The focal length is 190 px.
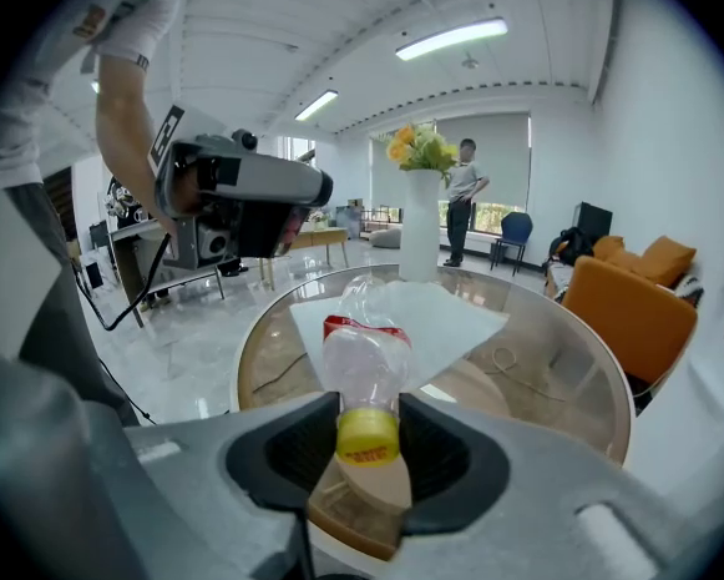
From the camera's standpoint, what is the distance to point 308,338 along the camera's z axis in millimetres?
223

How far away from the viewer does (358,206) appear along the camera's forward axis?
455.9 cm

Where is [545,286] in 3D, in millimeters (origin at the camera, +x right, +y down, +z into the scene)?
(2261, -74, 1743)

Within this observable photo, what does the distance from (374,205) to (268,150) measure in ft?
13.744

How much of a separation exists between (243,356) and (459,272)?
549 mm

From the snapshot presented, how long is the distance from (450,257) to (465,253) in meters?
0.880

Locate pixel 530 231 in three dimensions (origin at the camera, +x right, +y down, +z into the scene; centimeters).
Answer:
(225.8, -82.5, 195.3)

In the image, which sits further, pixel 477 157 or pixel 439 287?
pixel 477 157

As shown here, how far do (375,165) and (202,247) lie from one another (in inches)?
195.85

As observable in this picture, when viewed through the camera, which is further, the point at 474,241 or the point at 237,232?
the point at 474,241

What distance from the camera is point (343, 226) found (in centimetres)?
469.7

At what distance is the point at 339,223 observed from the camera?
15.595 feet

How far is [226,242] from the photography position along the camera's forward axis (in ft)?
0.526

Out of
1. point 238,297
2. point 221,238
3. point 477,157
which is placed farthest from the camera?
point 477,157

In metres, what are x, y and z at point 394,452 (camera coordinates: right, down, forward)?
(0.016, 0.087, 0.080)

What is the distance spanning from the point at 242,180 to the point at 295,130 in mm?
5306

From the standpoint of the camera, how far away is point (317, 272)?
2.091 metres

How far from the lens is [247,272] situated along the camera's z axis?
2.115m

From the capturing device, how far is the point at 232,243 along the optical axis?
17.1 cm

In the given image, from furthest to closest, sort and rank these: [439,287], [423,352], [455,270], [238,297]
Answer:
[238,297]
[455,270]
[439,287]
[423,352]

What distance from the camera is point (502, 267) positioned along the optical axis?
2.466 metres

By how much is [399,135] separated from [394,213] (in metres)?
4.343
